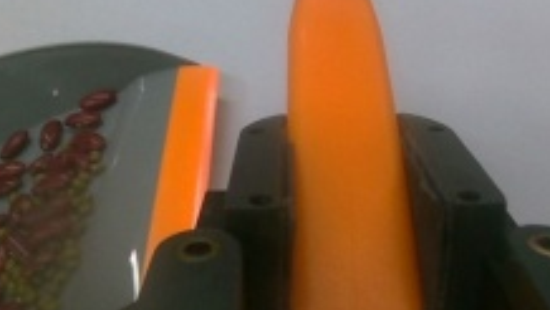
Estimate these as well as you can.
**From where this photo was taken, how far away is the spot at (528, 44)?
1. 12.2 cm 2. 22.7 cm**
2.

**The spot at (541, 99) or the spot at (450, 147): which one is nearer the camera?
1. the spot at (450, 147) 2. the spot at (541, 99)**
1.

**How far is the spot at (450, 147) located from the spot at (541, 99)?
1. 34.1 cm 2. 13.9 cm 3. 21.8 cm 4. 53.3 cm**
2.

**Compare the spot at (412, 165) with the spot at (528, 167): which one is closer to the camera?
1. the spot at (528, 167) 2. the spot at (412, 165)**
2.

